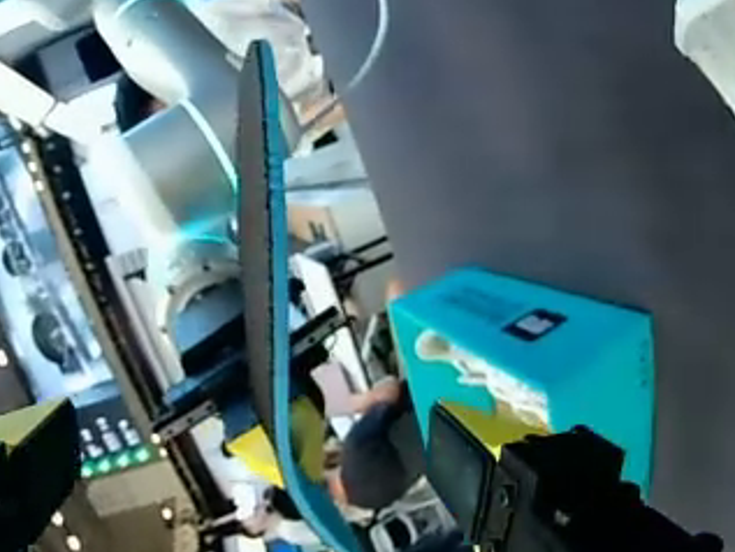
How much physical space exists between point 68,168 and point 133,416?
3.912 metres

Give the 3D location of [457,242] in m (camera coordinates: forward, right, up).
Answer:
(0.737, 0.138, 0.048)

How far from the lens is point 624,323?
0.419 m

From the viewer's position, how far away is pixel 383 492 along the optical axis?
1.703 meters

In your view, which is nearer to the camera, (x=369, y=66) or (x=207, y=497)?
(x=369, y=66)

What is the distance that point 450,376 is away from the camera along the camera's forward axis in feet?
2.496

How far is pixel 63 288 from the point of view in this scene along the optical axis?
235.16 inches

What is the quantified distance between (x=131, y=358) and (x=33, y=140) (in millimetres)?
3598

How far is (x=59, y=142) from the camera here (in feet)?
19.099

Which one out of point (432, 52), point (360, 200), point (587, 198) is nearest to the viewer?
point (587, 198)

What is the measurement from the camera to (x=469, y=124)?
22.51 inches

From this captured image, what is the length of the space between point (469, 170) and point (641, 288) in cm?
28.8

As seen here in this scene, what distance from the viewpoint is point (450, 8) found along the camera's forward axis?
0.490 meters

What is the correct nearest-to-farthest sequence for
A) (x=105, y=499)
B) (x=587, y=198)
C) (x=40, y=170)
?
(x=587, y=198) < (x=40, y=170) < (x=105, y=499)

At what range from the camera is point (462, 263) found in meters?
0.747

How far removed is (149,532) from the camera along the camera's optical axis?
6.665 metres

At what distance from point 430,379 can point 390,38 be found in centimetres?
50.7

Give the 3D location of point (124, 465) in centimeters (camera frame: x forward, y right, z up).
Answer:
(665.5, -363.9, -310.8)

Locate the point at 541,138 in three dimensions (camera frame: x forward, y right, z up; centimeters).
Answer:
(46.6, 18.2, 13.3)

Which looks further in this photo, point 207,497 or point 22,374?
point 207,497

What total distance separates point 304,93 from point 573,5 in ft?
3.955

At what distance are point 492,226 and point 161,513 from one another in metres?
8.181

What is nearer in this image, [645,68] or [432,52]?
[645,68]
